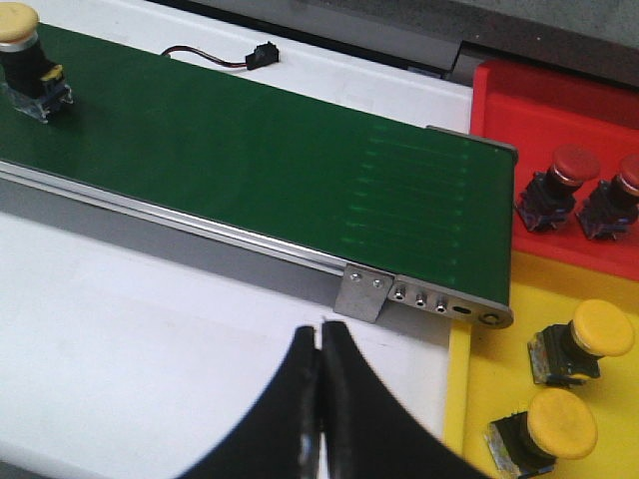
According to the wrist camera, the round yellow mushroom-head push button near <18, 19> sits relative to the claw's center line at 8.6cm up.
The gripper is lined up with the yellow tray near <491, 386> once it moves 12.6cm right and 16.4cm down.
The gap between the jaw tips and the long green conveyor belt near <346, 185> is about 26.2cm.
The left-right offset of the round yellow mushroom-head push button near <18, 19> with respect to the end effector is 19.3cm left.
